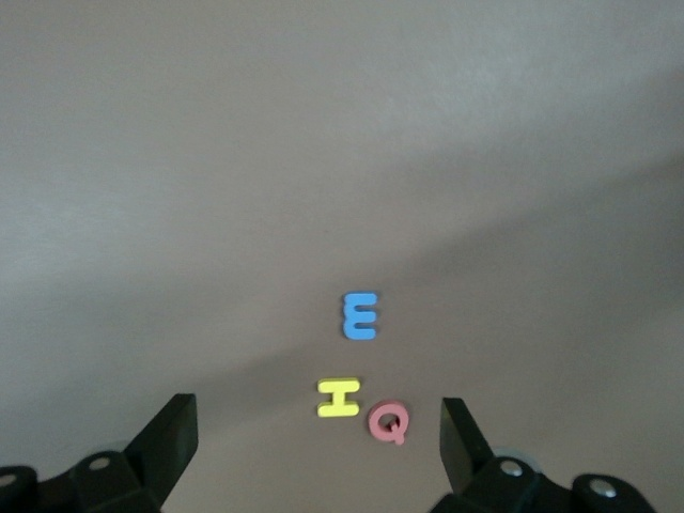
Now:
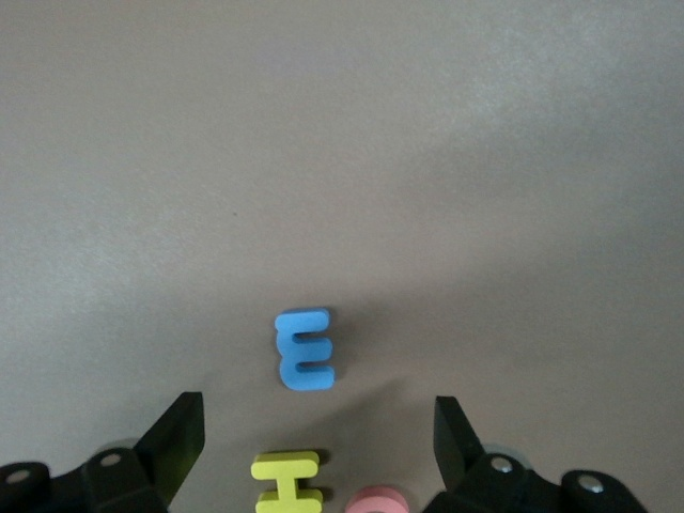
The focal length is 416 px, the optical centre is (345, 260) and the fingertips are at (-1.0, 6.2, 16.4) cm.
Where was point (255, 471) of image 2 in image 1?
[320, 388]
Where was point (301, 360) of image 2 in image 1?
[357, 322]
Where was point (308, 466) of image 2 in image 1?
[354, 385]
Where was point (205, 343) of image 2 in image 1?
[297, 310]
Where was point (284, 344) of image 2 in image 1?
[348, 311]
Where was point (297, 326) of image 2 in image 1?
[358, 301]
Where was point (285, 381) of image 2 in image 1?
[347, 333]
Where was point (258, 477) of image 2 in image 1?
[321, 391]
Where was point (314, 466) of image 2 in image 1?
[357, 385]
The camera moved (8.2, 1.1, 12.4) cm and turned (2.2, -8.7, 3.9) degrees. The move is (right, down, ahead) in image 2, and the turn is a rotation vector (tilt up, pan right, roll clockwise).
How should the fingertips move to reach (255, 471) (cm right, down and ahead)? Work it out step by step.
Same point in image 1: (320, 388)
Lens distortion: small
With the camera's turn undone = (320, 388) rotated by (-2.2, 8.7, -3.9) degrees = (393, 406)
Shift in x = 393 − 255 = 138 px
Pixels from centre = 393 − 345 = 48 px
Depth = (focal length × move right − pixels from centre × move ahead) ÷ shift = (416 × 8.2 − 48 × 12.4) ÷ 138 = (3411.2 − 595.2) ÷ 138 = 2816 ÷ 138 = 20.4 cm
Right of the camera ≈ -4.4 cm
Down from the camera ≈ 10.5 cm
From the fingertips = (right, down, depth) − fingertips = (-4.4, 10.5, 20.4) − (-1.0, 6.2, 16.4) = (-3.4, 4.3, 4.0) cm
Would the fingertips close on that exact spot? no
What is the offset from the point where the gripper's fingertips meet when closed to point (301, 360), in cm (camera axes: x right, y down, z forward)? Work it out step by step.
Same point in image 1: (357, 322)
Lens distortion: small
With the camera's turn undone = (357, 322) rotated by (-2.2, 8.7, -3.9) degrees = (426, 336)
Shift in x = 426 − 301 = 125 px
Pixels from centre = 426 − 345 = 81 px
Depth = (focal length × move right − pixels from centre × move ahead) ÷ shift = (416 × 8.2 − 81 × 12.4) ÷ 125 = (3411.2 − 1004.4) ÷ 125 = 2406.8 ÷ 125 = 19.3 cm
Right of the camera = (x − centre x) × depth ÷ focal length = (301 − 345) × 19.3 ÷ 416 = -2.0 cm
Down from the camera = (y − centre y) × depth ÷ focal length = (360 − 260) × 19.3 ÷ 416 = 4.6 cm
From the fingertips = (right, down, depth) − fingertips = (-2.0, 4.6, 19.3) − (-1.0, 6.2, 16.4) = (-1.0, -1.6, 2.9) cm
Would the fingertips close on that exact spot? no
